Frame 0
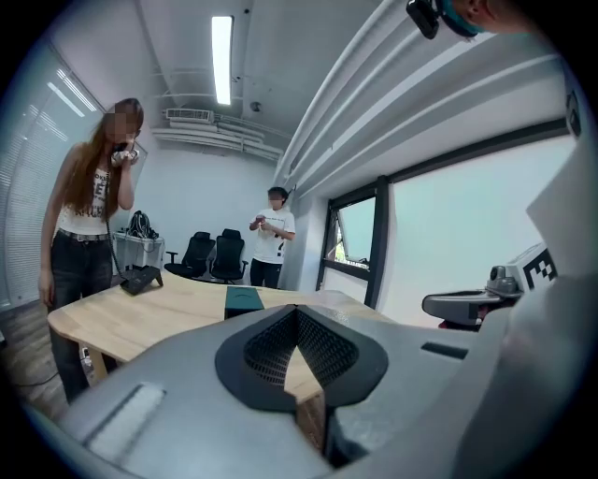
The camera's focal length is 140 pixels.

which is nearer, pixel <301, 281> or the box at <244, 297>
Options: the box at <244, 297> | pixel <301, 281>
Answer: the box at <244, 297>
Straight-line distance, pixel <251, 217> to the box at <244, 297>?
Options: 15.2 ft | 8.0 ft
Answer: 8.0 ft
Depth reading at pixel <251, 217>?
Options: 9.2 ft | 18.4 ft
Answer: 9.2 ft
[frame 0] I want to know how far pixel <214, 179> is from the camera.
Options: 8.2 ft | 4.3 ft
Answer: 8.2 ft
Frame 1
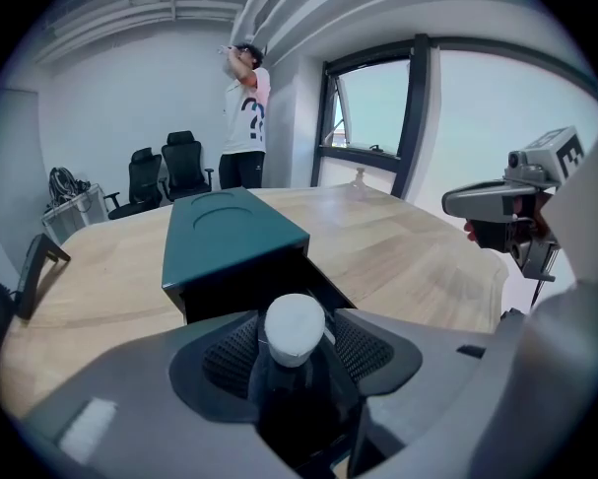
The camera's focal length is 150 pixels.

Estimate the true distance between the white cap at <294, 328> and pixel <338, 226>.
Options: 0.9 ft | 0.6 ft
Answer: 0.9 ft
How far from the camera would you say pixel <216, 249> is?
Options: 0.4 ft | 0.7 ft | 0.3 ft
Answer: 0.4 ft
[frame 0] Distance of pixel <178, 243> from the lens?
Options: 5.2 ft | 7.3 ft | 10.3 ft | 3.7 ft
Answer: 7.3 ft
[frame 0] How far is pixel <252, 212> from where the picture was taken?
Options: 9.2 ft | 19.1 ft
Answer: 9.2 ft
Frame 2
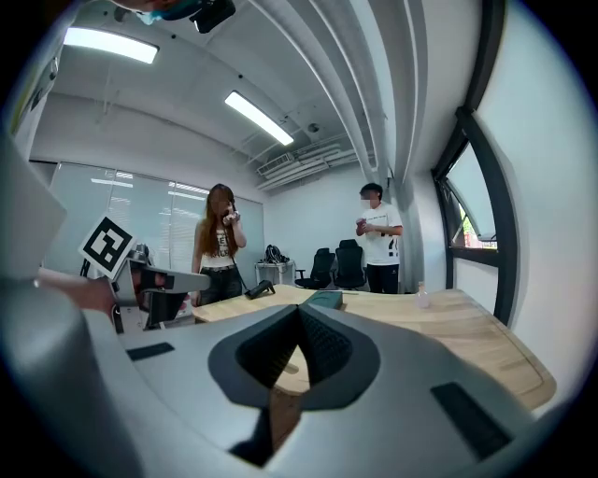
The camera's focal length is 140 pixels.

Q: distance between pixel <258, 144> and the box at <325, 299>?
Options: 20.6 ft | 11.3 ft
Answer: 11.3 ft
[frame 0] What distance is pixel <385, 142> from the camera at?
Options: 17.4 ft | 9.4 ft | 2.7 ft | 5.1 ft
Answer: 2.7 ft
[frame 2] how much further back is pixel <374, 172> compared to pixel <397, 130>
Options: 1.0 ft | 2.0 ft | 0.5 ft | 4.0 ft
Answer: 4.0 ft
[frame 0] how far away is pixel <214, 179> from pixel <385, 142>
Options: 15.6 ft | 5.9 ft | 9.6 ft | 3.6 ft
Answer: 9.6 ft
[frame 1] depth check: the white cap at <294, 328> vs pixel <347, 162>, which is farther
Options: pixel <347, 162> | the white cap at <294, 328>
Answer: pixel <347, 162>
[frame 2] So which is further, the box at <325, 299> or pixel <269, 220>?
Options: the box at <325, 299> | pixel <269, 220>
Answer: pixel <269, 220>
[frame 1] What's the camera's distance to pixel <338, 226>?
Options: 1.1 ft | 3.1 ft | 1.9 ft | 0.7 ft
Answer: 1.1 ft
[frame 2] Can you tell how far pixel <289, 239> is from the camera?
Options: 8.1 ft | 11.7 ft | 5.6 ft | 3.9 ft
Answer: 11.7 ft
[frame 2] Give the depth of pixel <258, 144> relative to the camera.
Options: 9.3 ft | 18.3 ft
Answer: 9.3 ft
